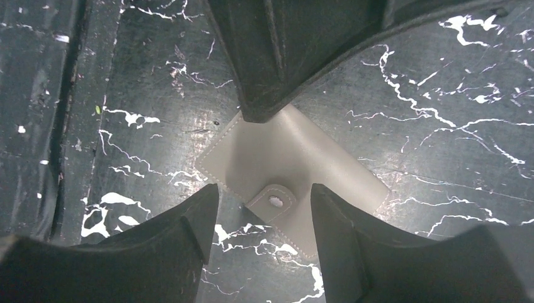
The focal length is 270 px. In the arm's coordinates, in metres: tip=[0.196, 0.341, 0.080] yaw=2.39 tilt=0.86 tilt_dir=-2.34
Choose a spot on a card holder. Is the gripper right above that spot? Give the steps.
Card holder: at (296, 151)
Where the gripper would land: (253, 183)
Error right in the picture ≈ 0.025 m
Error up in the picture ≈ 0.019 m
Picture right, in the arm's axes = (cos(yaw), sin(yaw)) = (cos(2.39), sin(2.39)) = (-0.731, 0.683)
Picture up, in the arm's axes = (-sin(yaw), cos(yaw)) = (-0.683, -0.731)
Move = error right × picture right + error up × picture up = 0.025 × (-0.731, 0.683) + 0.019 × (-0.683, -0.731) = (-0.031, 0.003) m
New position = tip + move = (0.196, 0.341) + (-0.031, 0.003) = (0.165, 0.344) m
Length of the move = √((-0.031)² + 0.003²) = 0.031 m
Lined up (within 0.02 m)? 0.031 ≥ 0.02, so no
